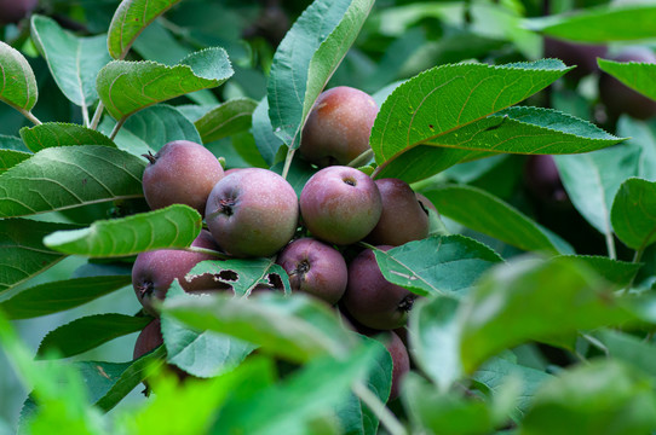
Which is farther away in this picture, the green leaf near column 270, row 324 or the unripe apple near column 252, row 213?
unripe apple

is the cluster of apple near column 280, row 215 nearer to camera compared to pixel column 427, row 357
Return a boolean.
false

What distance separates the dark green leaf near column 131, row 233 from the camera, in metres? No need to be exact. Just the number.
0.43

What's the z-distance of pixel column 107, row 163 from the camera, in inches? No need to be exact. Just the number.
20

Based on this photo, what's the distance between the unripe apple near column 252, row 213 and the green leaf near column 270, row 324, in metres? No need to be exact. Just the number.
0.14

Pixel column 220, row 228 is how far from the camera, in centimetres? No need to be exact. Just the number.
48

